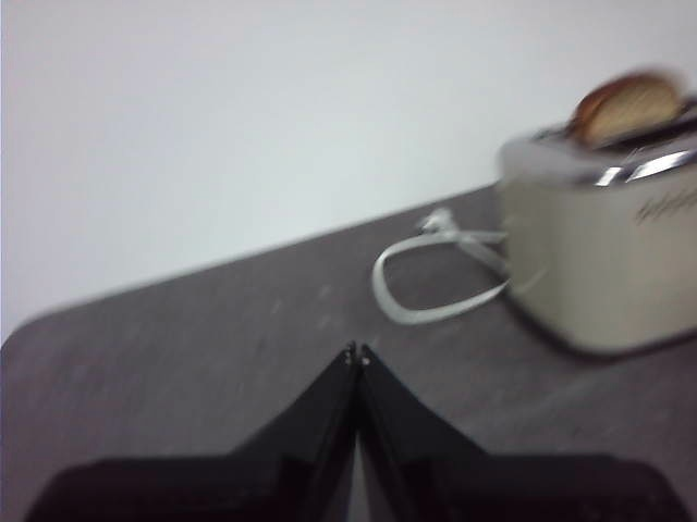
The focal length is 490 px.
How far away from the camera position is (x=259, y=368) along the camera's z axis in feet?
1.724

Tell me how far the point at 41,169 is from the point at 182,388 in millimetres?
391

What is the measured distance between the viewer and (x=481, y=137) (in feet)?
2.737

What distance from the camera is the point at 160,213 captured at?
743 millimetres

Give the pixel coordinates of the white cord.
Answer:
[430, 275]

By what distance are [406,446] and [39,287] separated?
2.670ft

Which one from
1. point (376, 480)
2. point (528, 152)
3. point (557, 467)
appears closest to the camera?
point (557, 467)

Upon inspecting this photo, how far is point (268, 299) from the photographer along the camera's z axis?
0.654 meters

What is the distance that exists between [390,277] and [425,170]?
0.267 metres

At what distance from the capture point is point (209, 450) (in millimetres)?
434

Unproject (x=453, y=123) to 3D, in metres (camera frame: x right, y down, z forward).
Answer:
(0.158, -0.227, 0.810)

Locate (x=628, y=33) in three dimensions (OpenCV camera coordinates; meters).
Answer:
(0.454, -0.382, 0.826)

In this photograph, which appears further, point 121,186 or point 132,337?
point 121,186

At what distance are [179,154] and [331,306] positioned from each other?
0.327 meters

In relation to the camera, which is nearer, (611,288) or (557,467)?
(557,467)

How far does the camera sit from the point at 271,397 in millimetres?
480

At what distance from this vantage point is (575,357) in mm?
445

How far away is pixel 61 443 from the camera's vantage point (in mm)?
479
